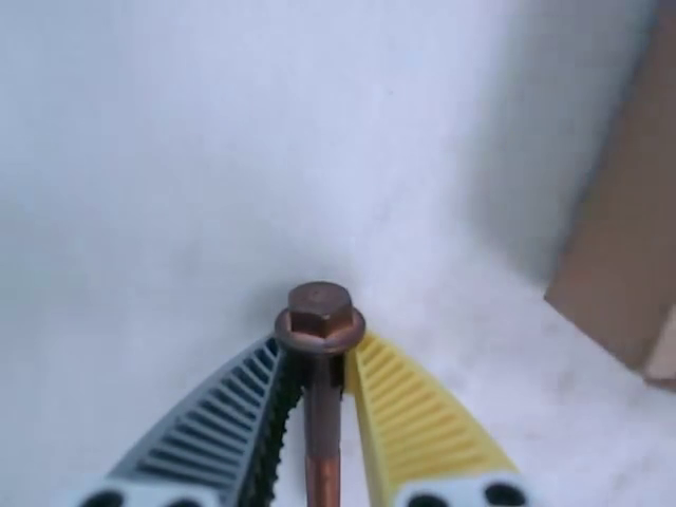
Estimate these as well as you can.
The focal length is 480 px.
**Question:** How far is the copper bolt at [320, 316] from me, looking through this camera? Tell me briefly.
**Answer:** The camera is 107 mm from the copper bolt at [320, 316].

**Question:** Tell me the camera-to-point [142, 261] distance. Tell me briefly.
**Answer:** 126 mm, roughly.

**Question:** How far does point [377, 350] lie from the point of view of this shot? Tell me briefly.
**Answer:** Looks like 114 mm.

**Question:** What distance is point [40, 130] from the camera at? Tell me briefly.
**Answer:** Somewhere near 119 mm.

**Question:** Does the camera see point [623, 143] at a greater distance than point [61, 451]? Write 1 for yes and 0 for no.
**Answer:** 0

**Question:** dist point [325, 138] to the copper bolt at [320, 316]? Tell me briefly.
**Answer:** Approximately 44 mm.

